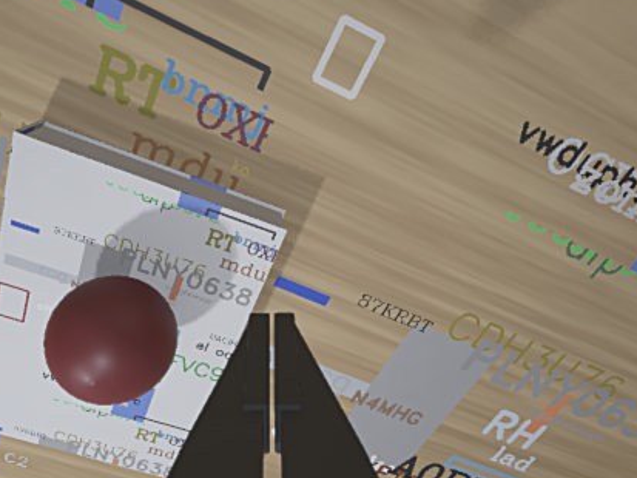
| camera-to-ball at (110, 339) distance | 6.8 inches |
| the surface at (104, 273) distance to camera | 8.5 inches |
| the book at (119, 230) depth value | 8.2 inches |
